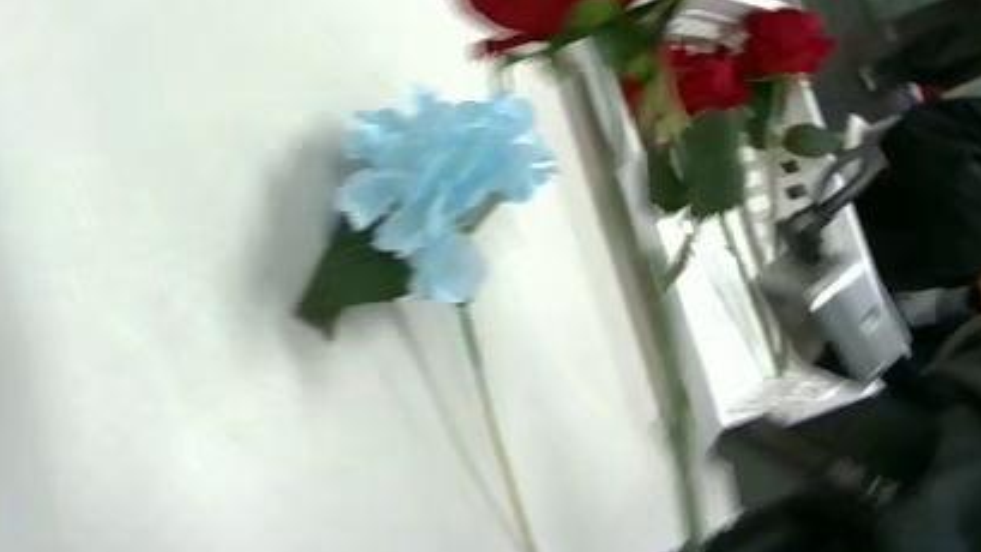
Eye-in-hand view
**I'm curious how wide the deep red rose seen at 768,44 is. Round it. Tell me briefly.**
Close to 8cm.

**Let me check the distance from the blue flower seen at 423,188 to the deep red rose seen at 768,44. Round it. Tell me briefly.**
They're about 51cm apart.

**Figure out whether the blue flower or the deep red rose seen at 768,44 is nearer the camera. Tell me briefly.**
The blue flower is closer to the camera.

